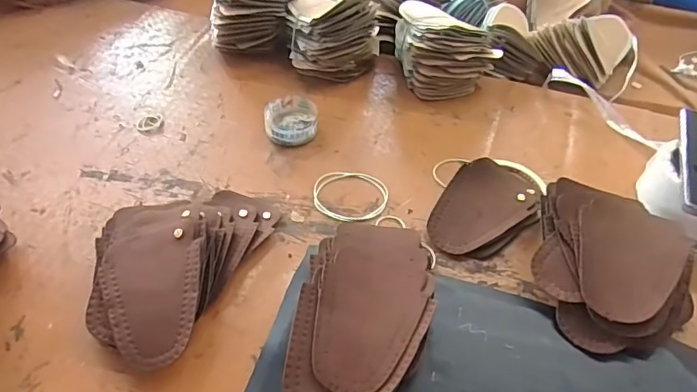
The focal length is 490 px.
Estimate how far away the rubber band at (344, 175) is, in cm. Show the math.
Edges: (312, 194), (388, 200)
True size ≈ 8.4 cm
Size in the image = √((388 - 312)² + (200 - 194)²) = 76 px
Depth = focal length × true size / size in the image = 490 × 8.4 / 76 = 54.2 cm
